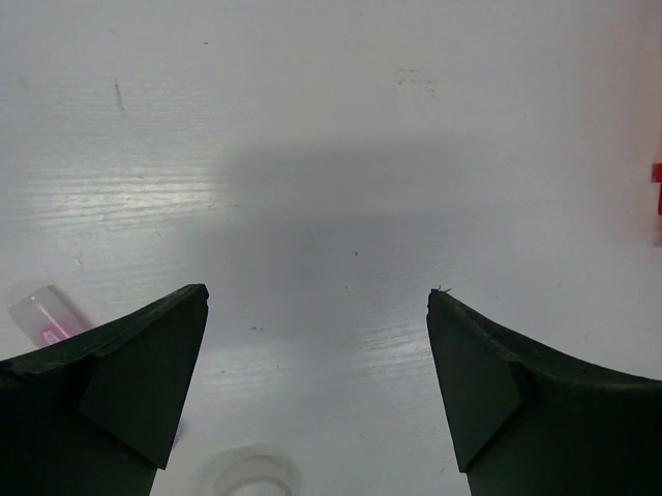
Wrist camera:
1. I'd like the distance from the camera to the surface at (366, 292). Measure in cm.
26.4 centimeters.
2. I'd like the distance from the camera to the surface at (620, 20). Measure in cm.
27.7 centimeters.
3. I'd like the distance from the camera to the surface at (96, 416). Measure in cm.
8.1 centimeters.
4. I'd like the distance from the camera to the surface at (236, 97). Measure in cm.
23.0 centimeters.
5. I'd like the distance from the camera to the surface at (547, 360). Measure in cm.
8.2 centimeters.
